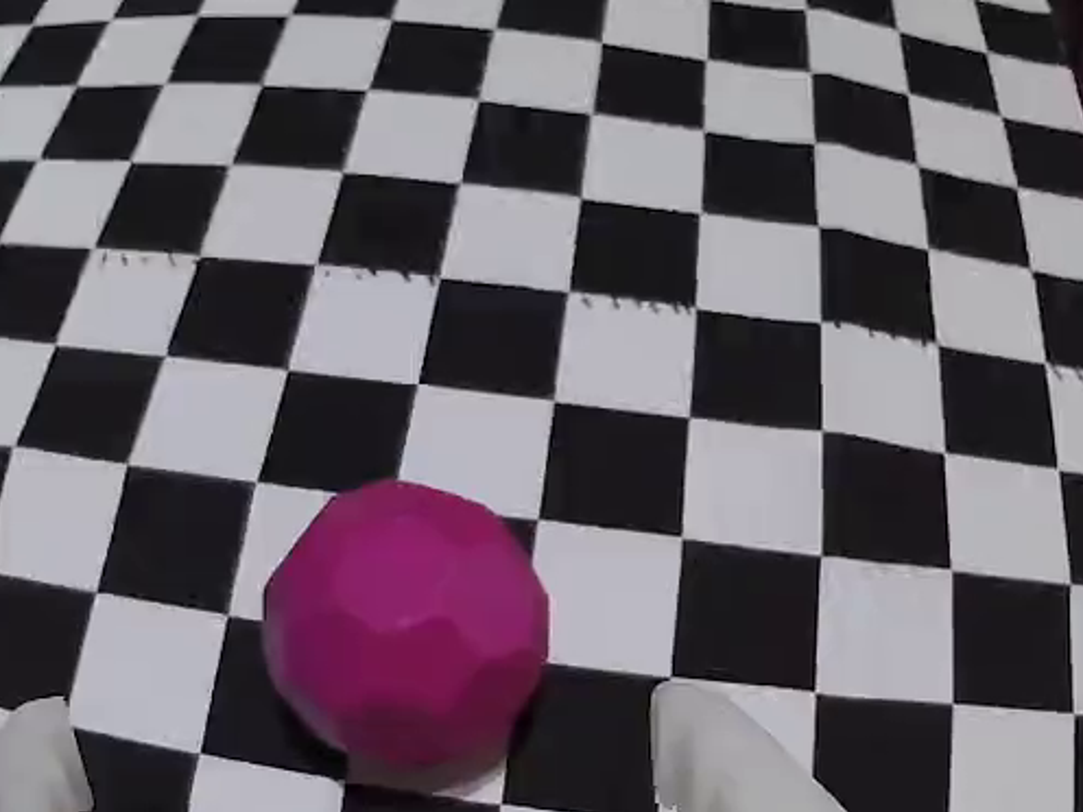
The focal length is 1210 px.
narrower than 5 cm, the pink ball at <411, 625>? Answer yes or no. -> yes
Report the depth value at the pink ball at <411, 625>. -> The depth is 12.6 cm.
